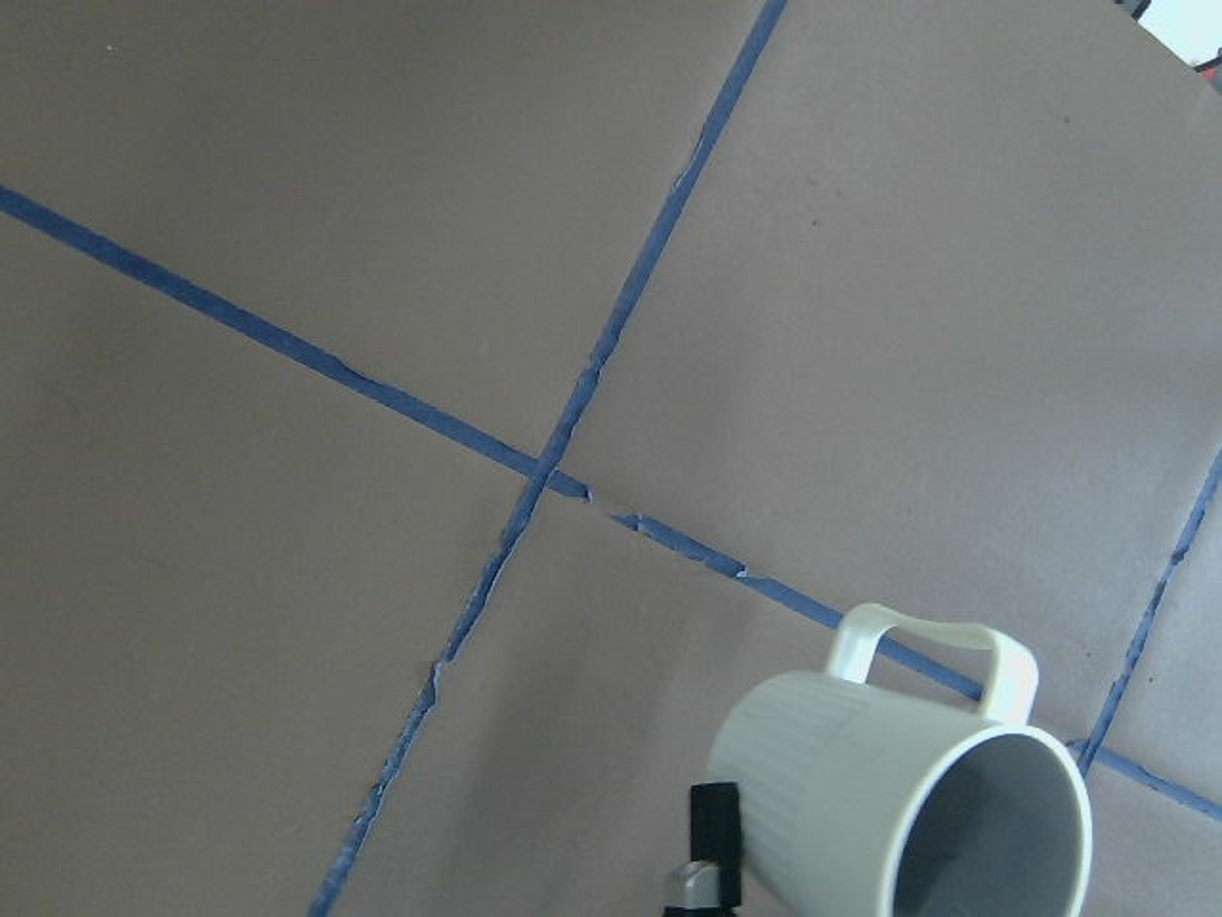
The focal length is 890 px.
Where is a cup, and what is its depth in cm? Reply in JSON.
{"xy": [892, 803], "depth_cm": 25.9}
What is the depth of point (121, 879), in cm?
40.0
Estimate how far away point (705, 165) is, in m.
0.46
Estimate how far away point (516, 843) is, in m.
0.45
